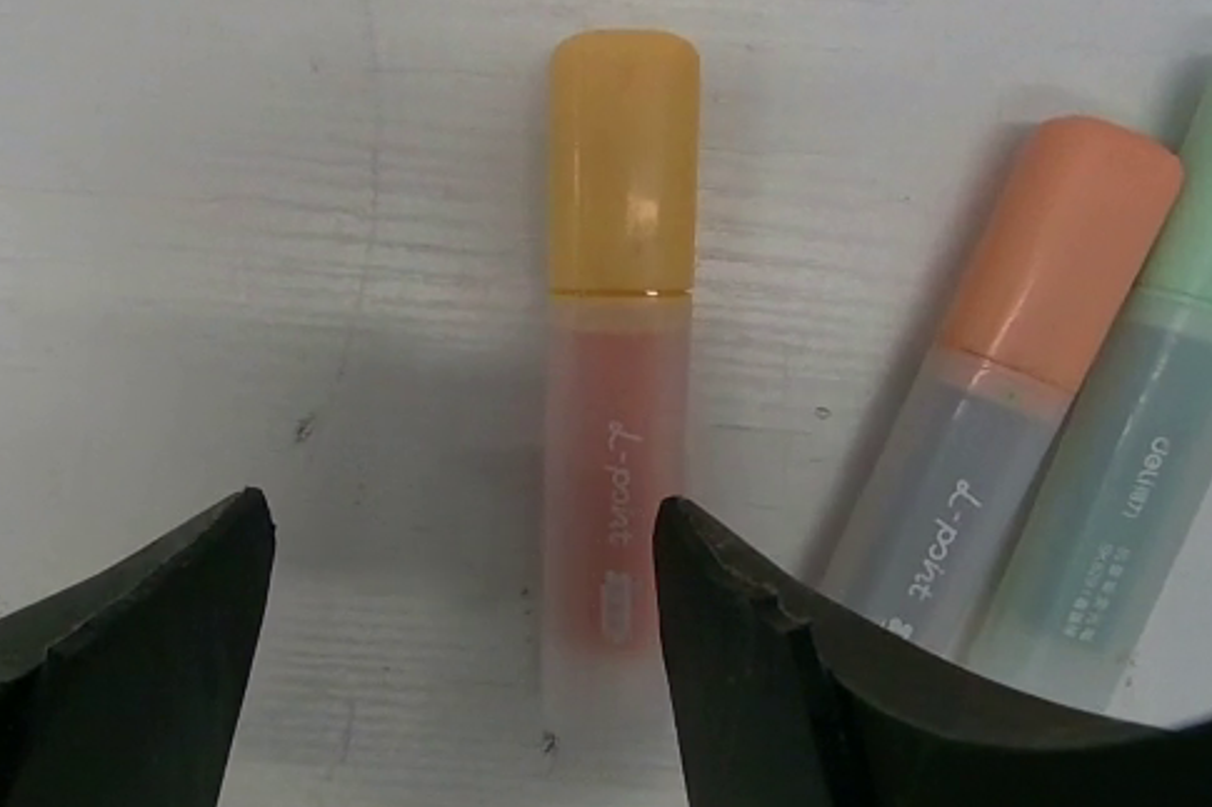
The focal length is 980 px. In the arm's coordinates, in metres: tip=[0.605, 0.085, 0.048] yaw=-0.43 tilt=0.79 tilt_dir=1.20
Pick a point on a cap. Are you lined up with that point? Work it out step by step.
Cap: pixel (625, 83)
Going straight down, the gripper lands at: (474, 485)
Offset right in the image ~ 0.025 m
Offset up in the image ~ 0.066 m
Image right, in the arm's axes = (cos(yaw), sin(yaw)) = (cos(-0.43), sin(-0.43)) = (0.909, -0.417)
Image up, in the arm's axes = (-sin(yaw), cos(yaw)) = (0.417, 0.909)
Move = offset right * image right + offset up * image up = 0.025 * (0.909, -0.417) + 0.066 * (0.417, 0.909) = (0.050, 0.050) m
Goal = tip + move = (0.605, 0.085) + (0.050, 0.050) = (0.655, 0.135) m
Distance to move = sqrt(0.050**2 + 0.050**2) = 0.071 m
Lined up (within 0.02 m)? 0.071 >= 0.02, so no
